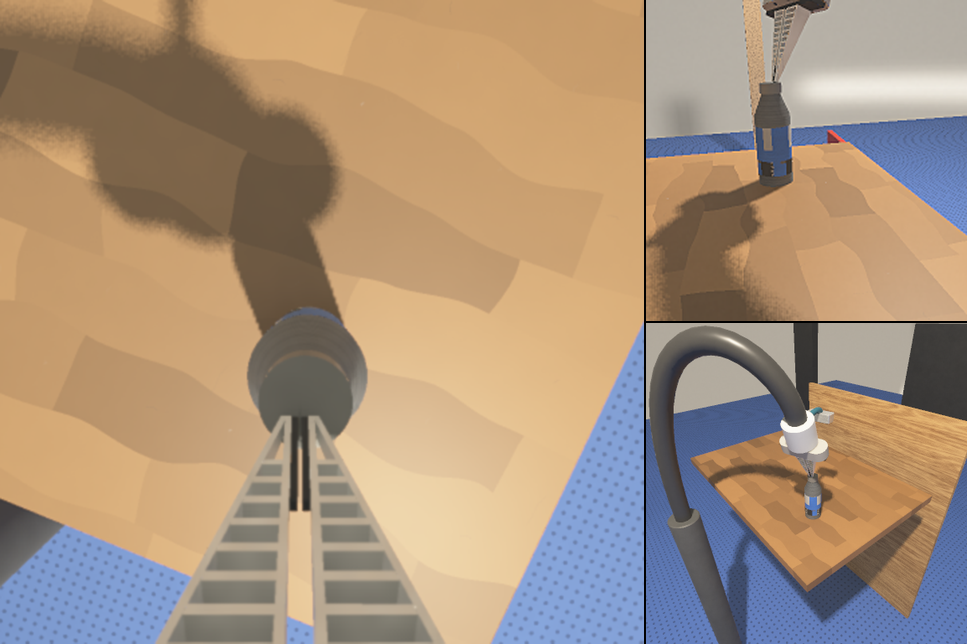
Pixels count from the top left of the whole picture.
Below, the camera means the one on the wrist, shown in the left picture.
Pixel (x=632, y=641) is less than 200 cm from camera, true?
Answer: Yes.
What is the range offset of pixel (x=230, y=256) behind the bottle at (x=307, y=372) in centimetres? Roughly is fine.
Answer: Approximately 13 cm.
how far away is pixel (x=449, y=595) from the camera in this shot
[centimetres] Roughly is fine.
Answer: Approximately 30 cm.
